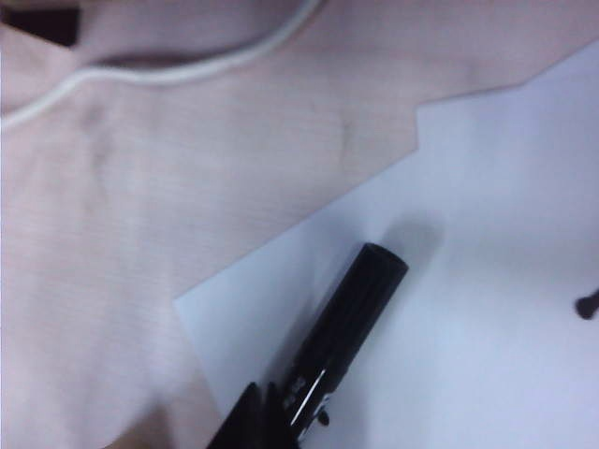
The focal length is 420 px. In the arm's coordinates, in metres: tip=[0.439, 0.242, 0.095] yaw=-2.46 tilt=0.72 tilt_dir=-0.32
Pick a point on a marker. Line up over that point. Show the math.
Marker: pixel (348, 324)
Going straight down, the gripper lands at: (328, 351)
Offset right in the image ≈ 0.006 m
Offset up in the image ≈ 0.009 m
Image right, in the arm's axes = (cos(yaw), sin(yaw)) = (cos(-2.46), sin(-2.46)) = (-0.777, -0.630)
Image up, in the arm's axes = (-sin(yaw), cos(yaw)) = (0.630, -0.777)
Move = offset right * image right + offset up * image up = 0.006 * (-0.777, -0.630) + 0.009 * (0.630, -0.777) = (0.001, -0.011) m
New position = tip + move = (0.439, 0.242) + (0.001, -0.011) = (0.440, 0.231) m
Distance to move = sqrt(0.001^2 + (-0.011)^2) = 0.011 m
Lined up already (within 0.02 m)? 0.011 < 0.02, so yes
